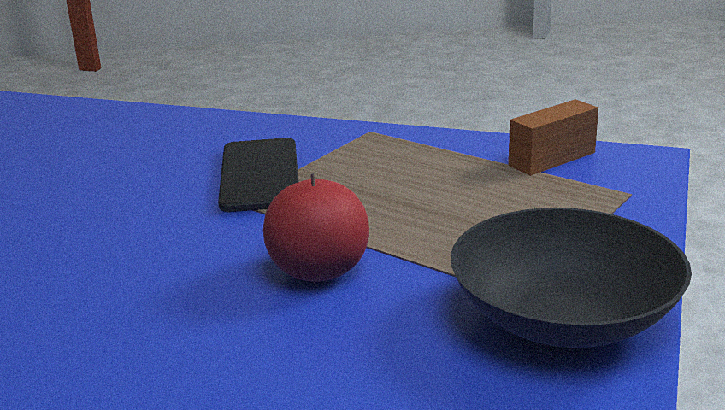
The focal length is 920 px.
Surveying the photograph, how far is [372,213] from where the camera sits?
0.799 metres

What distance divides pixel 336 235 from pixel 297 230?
28 mm

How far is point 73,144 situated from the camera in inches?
38.47

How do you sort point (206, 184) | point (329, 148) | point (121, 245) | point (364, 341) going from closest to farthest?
point (364, 341) < point (121, 245) < point (206, 184) < point (329, 148)

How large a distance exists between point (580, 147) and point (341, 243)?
1.059 feet

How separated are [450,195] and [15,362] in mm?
390

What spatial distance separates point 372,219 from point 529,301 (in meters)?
0.183

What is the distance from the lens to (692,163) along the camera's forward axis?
2.417 metres

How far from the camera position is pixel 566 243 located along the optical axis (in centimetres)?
69.1

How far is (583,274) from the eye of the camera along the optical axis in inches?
26.73

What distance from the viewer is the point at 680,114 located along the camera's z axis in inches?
107.82

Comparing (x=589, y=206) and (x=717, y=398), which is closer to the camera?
(x=589, y=206)

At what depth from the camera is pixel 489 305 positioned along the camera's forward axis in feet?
1.906

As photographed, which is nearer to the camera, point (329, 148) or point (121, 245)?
point (121, 245)

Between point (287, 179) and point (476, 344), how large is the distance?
296 millimetres

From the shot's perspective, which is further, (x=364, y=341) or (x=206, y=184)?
(x=206, y=184)

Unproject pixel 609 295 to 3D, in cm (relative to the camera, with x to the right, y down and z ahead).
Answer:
(17.5, 6.5, 65.7)

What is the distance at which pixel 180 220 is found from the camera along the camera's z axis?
0.806m

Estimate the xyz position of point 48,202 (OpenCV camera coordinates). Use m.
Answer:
(-0.289, -0.002, 0.850)

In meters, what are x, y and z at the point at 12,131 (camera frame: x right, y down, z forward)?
(-0.386, -0.081, 1.019)

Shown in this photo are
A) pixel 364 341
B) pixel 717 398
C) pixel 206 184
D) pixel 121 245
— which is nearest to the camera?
pixel 364 341

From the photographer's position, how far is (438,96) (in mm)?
2957

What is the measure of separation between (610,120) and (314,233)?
220.5cm
